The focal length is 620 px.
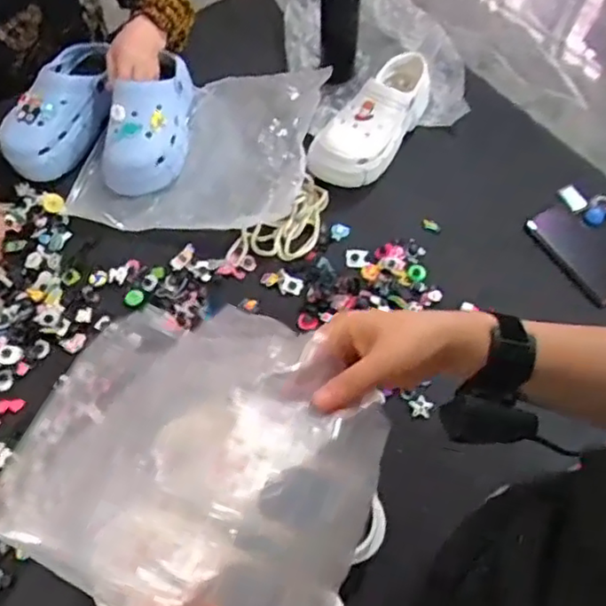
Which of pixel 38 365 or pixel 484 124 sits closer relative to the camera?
pixel 38 365

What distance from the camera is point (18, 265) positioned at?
2.873ft

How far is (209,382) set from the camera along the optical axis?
0.80m

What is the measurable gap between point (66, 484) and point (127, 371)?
5.95 inches

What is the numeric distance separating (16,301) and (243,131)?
420mm

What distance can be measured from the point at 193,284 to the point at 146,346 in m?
0.11

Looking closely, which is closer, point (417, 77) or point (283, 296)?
point (283, 296)

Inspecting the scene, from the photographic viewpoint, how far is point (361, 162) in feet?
2.97

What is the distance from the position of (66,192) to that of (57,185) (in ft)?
0.06

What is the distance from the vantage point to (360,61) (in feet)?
3.71

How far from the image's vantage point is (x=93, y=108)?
94.1cm

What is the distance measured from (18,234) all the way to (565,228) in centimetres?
82.1

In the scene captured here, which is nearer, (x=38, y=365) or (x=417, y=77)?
(x=38, y=365)

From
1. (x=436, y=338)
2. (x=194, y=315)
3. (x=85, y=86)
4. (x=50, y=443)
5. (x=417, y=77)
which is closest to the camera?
(x=436, y=338)

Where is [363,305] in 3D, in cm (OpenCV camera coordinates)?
(8.2, 0.4, 84.0)

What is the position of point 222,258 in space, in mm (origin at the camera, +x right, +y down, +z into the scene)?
(-117, -64, 897)

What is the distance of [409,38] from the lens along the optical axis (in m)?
1.09

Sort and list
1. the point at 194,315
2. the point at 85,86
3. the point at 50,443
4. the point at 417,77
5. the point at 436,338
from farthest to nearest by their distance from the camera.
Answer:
the point at 417,77 > the point at 85,86 > the point at 194,315 > the point at 50,443 > the point at 436,338

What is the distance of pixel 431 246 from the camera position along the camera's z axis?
2.976ft

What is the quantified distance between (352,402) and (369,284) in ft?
1.53

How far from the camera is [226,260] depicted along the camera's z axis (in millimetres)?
886

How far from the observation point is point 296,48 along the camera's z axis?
1.10 m

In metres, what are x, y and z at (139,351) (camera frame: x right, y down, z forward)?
(-0.215, 0.064, 0.822)
